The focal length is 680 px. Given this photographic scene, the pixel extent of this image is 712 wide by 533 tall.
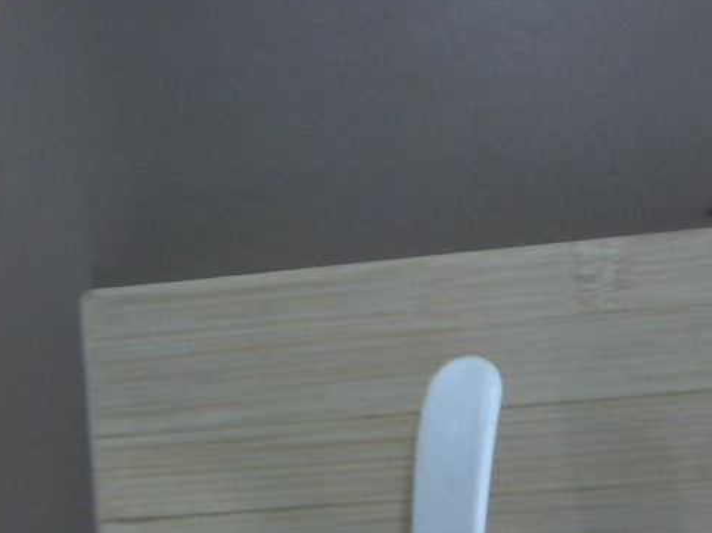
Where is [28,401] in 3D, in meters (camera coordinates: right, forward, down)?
(-0.101, 0.217, 0.042)

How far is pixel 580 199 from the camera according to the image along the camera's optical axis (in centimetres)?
19.9

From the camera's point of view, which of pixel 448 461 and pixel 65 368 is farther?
pixel 65 368

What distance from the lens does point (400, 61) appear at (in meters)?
0.208

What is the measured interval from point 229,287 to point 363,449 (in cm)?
5.9

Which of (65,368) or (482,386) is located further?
(65,368)

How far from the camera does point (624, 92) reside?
7.82 inches

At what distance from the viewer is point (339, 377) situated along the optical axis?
19.2 cm

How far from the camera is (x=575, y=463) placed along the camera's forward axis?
0.183 m

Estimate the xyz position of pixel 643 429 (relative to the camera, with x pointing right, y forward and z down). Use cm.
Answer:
(7.7, 18.1, 4.4)

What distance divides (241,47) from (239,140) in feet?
0.097

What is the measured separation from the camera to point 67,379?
216 mm

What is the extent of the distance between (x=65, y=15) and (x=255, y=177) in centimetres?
8.3

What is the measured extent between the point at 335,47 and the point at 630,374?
130mm

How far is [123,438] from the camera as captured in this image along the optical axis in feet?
0.654

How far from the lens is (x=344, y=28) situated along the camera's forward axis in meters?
0.210

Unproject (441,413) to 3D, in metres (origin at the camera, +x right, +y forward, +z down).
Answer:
(0.020, 0.159, 0.034)

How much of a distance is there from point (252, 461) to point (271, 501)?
12mm

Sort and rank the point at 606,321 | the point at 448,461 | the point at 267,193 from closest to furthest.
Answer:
the point at 448,461
the point at 606,321
the point at 267,193

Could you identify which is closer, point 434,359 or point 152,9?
point 434,359

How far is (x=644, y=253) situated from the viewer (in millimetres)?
182

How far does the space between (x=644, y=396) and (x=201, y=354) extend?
0.123 metres

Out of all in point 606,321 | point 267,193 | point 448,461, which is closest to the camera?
point 448,461
